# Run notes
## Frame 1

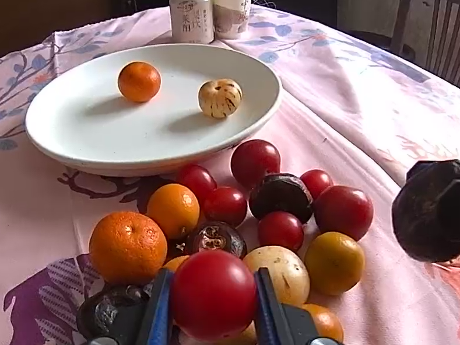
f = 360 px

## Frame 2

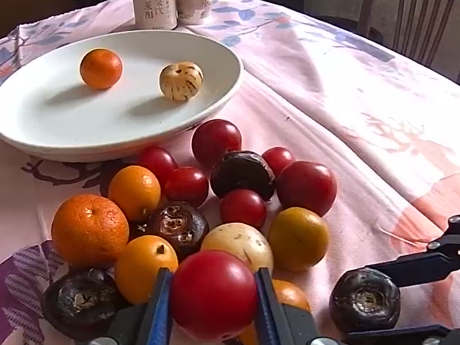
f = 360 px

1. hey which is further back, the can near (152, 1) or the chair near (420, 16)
The chair.
